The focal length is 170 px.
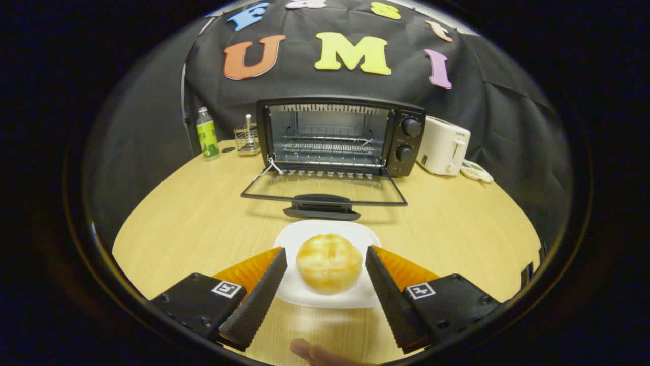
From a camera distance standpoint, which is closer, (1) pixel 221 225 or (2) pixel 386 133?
(1) pixel 221 225

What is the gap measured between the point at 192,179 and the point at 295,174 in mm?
312

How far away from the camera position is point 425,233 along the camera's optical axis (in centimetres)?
21.5

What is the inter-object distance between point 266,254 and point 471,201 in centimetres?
43.3

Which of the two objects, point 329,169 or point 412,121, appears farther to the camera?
point 329,169

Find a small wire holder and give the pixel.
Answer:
(247, 138)

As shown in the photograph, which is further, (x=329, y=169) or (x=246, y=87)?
(x=246, y=87)

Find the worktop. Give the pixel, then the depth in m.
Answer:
(203, 213), 0.240 m

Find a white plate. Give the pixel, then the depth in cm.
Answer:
(355, 235), 21.3 cm

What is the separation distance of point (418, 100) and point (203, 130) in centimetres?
88.5

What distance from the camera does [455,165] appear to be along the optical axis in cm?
35.6

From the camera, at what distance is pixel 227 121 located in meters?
0.61

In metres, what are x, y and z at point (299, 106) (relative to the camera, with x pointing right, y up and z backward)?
(-0.053, 0.176, -0.268)

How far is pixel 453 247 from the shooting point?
18.2 centimetres

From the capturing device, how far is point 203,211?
0.797 feet

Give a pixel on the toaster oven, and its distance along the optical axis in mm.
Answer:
[340,134], 503 mm

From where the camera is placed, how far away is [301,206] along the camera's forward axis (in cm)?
23.2

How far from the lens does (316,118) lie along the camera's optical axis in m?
0.49

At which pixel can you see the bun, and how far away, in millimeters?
[329, 263], 150 millimeters

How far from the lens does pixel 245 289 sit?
2.68 inches

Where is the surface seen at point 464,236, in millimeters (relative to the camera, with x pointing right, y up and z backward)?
(229, -90, -200)

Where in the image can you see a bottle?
(207, 133)

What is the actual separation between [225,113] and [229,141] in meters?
0.16
